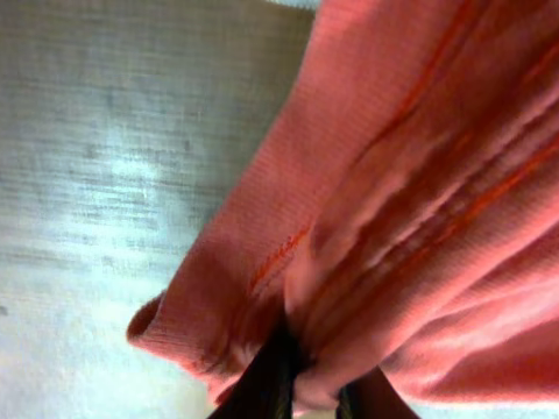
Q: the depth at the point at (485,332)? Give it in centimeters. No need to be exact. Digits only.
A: 9
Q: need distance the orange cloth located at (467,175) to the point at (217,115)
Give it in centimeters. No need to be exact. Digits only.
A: 4
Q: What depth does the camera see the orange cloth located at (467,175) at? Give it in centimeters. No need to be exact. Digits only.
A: 6
